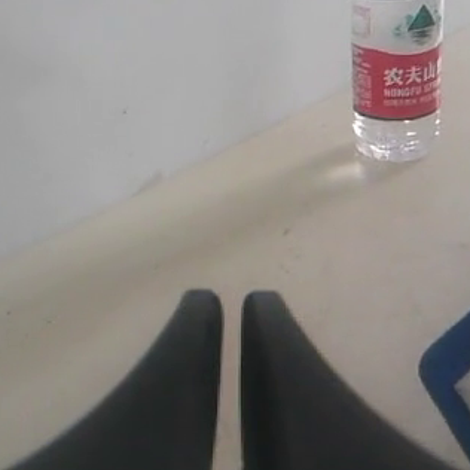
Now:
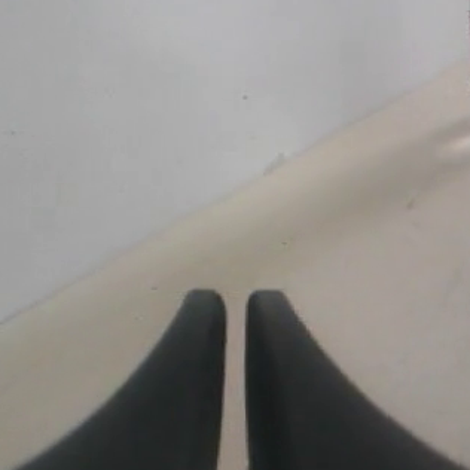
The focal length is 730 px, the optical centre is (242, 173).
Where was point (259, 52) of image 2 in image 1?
[141, 66]
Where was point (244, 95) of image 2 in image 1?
[123, 110]
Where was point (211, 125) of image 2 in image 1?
[86, 139]
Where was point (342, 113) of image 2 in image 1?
[223, 135]
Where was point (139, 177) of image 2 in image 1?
[2, 190]
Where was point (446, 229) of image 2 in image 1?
[321, 258]
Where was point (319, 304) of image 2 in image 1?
hidden
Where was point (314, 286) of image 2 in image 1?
hidden
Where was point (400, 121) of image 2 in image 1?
[280, 146]
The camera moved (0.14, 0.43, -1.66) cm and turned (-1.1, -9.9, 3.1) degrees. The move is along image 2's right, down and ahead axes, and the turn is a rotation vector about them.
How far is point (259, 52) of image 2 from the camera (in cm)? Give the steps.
Same point in image 1: (141, 66)
Lens distortion: small
Without the rotation = (141, 66) rotated by (1.1, 9.9, -3.1) degrees = (262, 55)
Shift in x = 262 - 259 = 3 px, too small to triangulate
Depth ≈ 52.0 cm
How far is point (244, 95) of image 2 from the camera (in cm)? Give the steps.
Same point in image 1: (123, 110)
Lens distortion: small
Without the rotation = (123, 110) rotated by (1.1, 9.9, -3.1) degrees = (246, 100)
Shift in y = 100 - 95 = 5 px, too small to triangulate
Depth ≈ 52.5 cm
